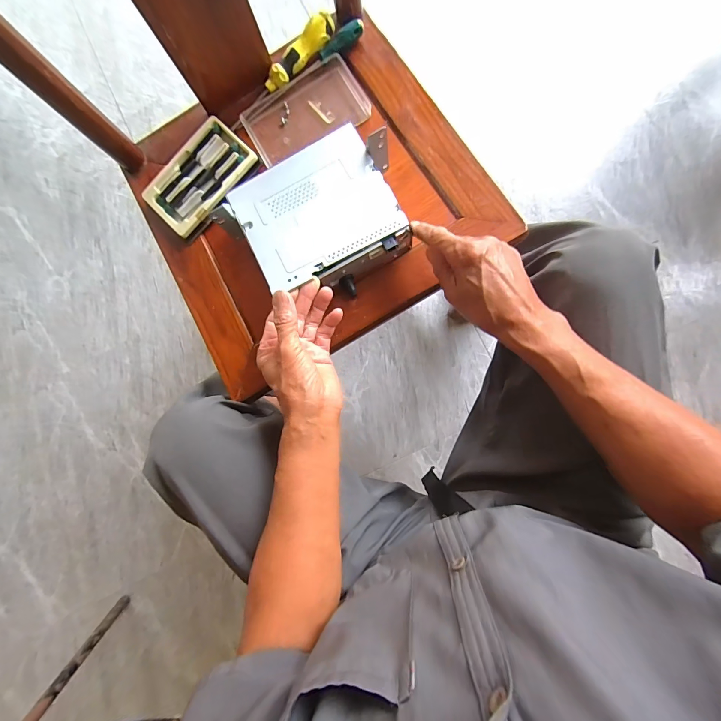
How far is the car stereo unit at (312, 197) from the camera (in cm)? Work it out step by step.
Edges: (254, 258), (385, 182)
True size ≈ 18.6 cm
Size in pixels = sqrt((385 - 254)^2 + (258 - 182)^2) = 151 px
Focal length ≈ 340 px
Distance = focal length * true size / size in pixels = 340 * 18.6 / 151 = 41.9 cm
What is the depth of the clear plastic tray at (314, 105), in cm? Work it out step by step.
Edges: (251, 140), (359, 83)
True size ≈ 16.7 cm
Size in pixels = sqrt((359 - 251)^2 + (140 - 83)^2) = 122 px
Distance = focal length * true size / size in pixels = 340 * 16.7 / 122 = 46.5 cm
